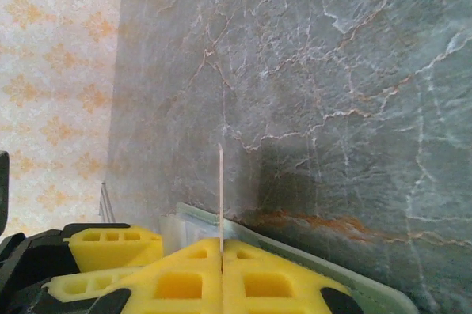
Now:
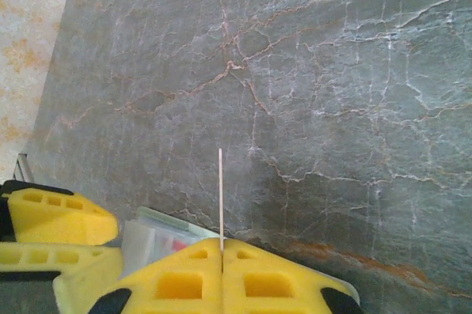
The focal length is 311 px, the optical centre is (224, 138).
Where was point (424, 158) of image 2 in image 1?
[346, 88]
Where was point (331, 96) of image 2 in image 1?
[271, 52]
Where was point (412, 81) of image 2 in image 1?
[328, 9]
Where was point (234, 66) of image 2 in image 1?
[207, 54]
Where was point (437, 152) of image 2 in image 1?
[356, 77]
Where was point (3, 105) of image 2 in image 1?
[84, 143]
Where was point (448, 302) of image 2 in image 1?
[385, 251]
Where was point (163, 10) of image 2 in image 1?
[165, 24]
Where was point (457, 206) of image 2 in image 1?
[380, 134]
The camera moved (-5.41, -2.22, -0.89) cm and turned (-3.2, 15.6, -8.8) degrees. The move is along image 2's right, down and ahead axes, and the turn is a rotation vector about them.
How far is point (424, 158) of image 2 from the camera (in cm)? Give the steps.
Same point in image 1: (346, 88)
Lens distortion: small
Without the rotation = (346, 88) rotated by (3.2, -15.6, 8.8) degrees = (264, 86)
Disparity in x = 264 - 424 = -160 px
Pixels from centre = 264 - 224 = 40 px
Depth = (focal length * move right - pixels from centre * move ahead) / disparity = (311 * (-5.41) - 40 * (-0.89)) / (-160) = (-1682.51 - (-35.6)) / (-160) = -1646.91 / (-160) = 10.3 cm
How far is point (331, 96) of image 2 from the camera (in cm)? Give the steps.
Same point in image 1: (271, 52)
Lens distortion: small
Without the rotation = (271, 52) rotated by (3.2, -15.6, 8.8) degrees = (200, 36)
Disparity in x = 200 - 331 = -131 px
Pixels from centre = 200 - 224 = -24 px
Depth = (focal length * move right - pixels from centre * move ahead) / disparity = (311 * (-5.41) - (-24) * (-0.89)) / (-131) = (-1682.51 - 21.36) / (-131) = -1703.87 / (-131) = 13.0 cm
